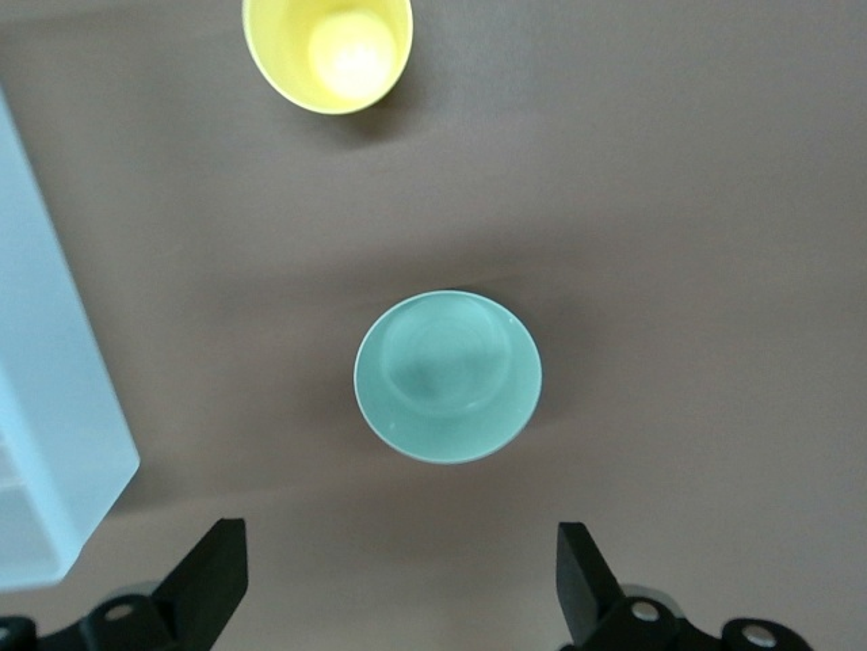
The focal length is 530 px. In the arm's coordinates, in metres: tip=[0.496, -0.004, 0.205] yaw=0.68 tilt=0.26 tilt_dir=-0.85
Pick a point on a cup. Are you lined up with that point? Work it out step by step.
Cup: at (447, 362)
Going straight down, the gripper lands at: (418, 315)
Offset right in the image ≈ 0.019 m
Offset up in the image ≈ -0.036 m
Image right, in the arm's axes = (cos(yaw), sin(yaw)) = (cos(0.68), sin(0.68)) = (0.778, 0.629)
Image up, in the arm's axes = (-sin(yaw), cos(yaw)) = (-0.629, 0.778)
Move = offset right · image right + offset up · image up = 0.019 · (0.778, 0.629) + (-0.036) · (-0.629, 0.778) = (0.037, -0.016) m
New position = tip + move = (0.496, -0.004) + (0.037, -0.016) = (0.533, -0.020) m
Distance to move = √(0.037² + (-0.016)²) = 0.040 m
Lined up (within 0.02 m)? 0.040 ≥ 0.02, so no
